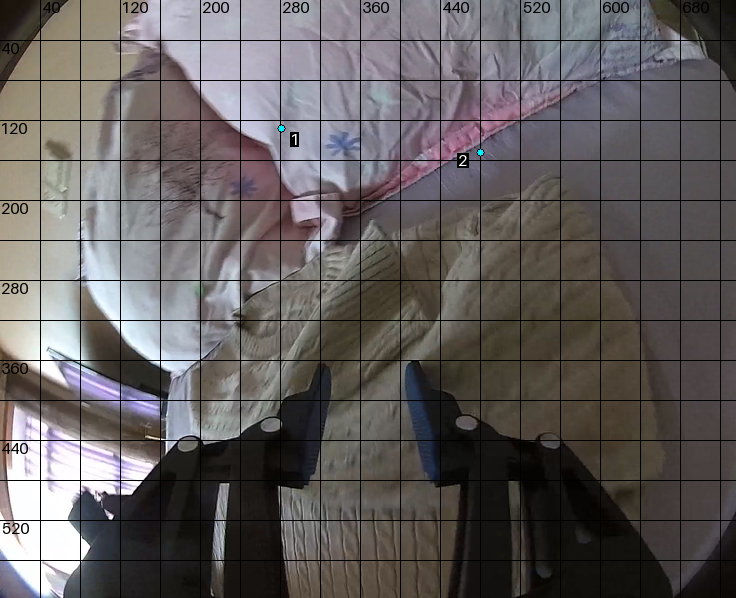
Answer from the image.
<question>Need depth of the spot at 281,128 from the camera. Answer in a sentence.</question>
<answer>Its depth is about 17.9 cm.</answer>
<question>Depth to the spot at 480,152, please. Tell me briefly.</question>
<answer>Maybe 18.9 cm.</answer>
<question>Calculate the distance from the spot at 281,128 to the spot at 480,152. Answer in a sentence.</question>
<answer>That's roughly 15.4 cm.</answer>
